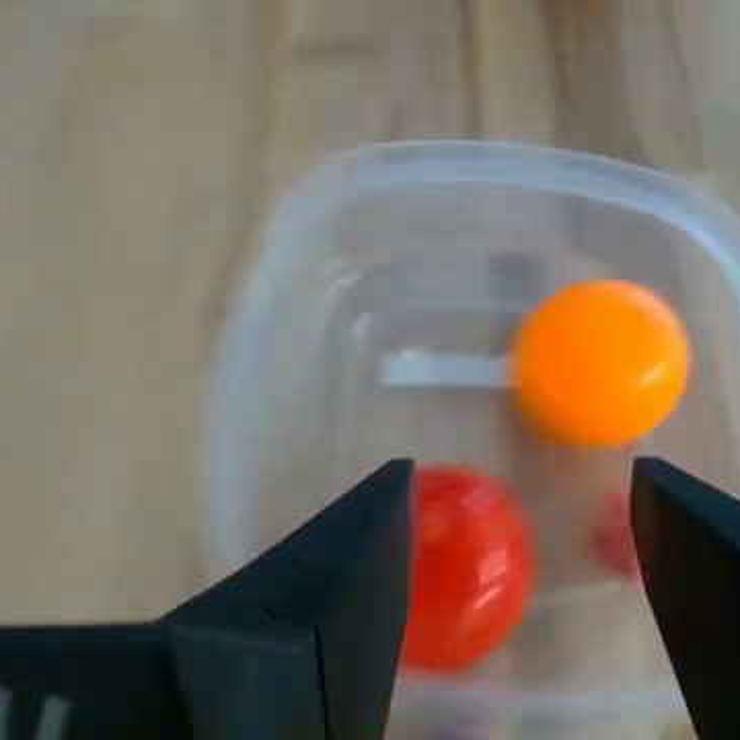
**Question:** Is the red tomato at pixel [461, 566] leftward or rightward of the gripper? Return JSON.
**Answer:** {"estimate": "left"}

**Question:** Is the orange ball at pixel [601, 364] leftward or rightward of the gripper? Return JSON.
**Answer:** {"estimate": "right"}

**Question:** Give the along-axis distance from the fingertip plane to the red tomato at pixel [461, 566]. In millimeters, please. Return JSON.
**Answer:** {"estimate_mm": 43}

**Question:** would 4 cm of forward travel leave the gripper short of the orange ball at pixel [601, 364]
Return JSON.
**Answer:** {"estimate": true}

